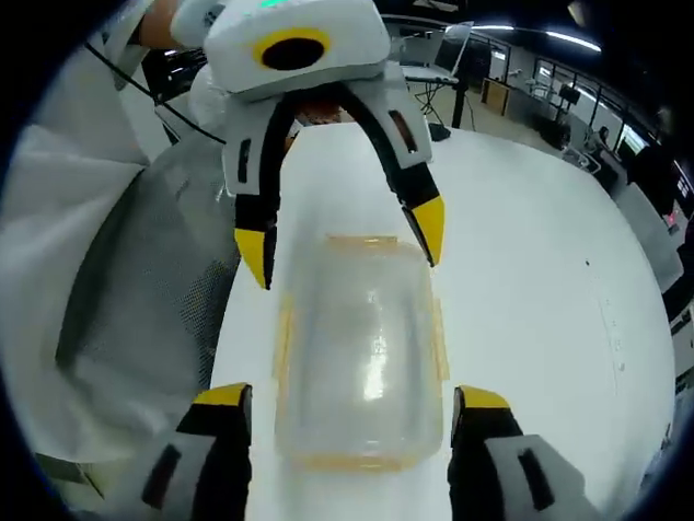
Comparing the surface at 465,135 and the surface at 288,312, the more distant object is the surface at 465,135.
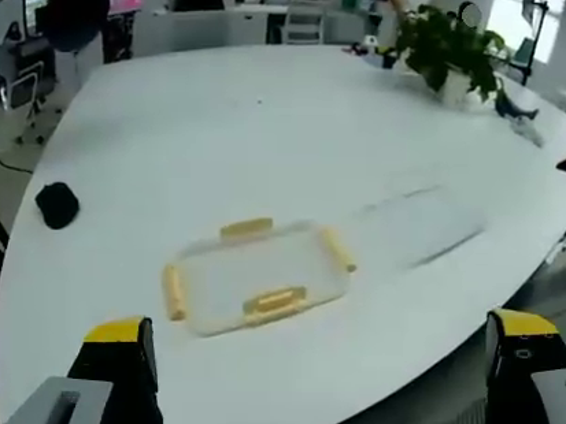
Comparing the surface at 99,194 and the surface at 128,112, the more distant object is the surface at 128,112.
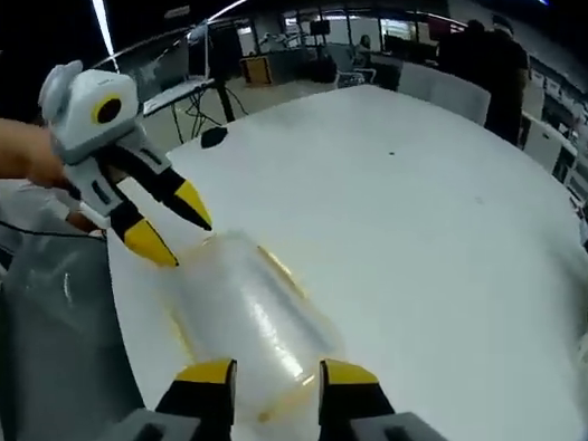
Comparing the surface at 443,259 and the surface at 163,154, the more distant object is the surface at 443,259.
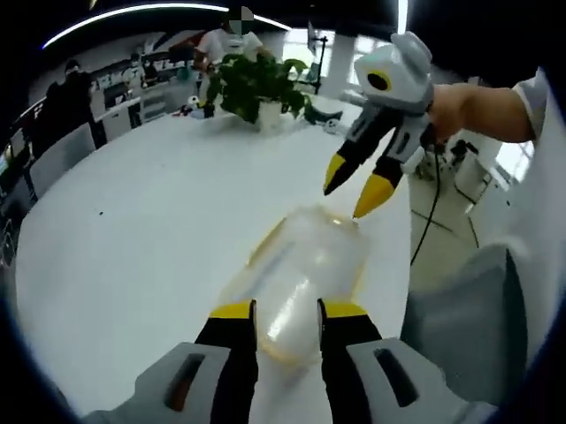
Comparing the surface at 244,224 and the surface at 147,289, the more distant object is the surface at 244,224.
